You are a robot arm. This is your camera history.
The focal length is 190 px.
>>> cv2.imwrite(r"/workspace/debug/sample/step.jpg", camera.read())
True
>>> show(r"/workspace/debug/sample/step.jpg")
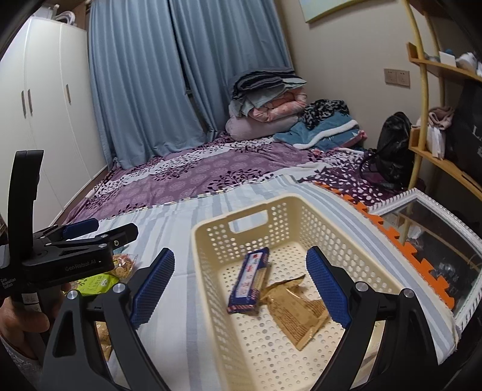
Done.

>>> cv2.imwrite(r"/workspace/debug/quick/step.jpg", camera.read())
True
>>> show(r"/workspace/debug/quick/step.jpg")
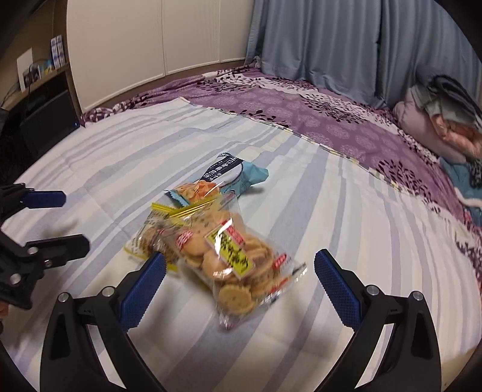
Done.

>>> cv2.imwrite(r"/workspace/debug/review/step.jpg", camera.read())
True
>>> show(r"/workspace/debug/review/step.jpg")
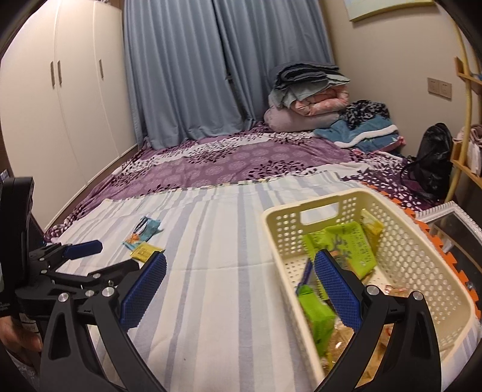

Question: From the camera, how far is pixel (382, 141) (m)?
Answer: 0.833 m

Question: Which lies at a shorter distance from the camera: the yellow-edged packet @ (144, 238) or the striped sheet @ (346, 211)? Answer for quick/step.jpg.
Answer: The yellow-edged packet

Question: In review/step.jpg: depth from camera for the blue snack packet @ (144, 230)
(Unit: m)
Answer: 0.406 m

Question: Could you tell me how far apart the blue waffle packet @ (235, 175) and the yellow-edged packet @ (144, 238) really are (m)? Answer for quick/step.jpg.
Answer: 0.112 m

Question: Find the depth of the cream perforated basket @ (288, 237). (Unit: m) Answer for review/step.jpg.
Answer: 0.279 m

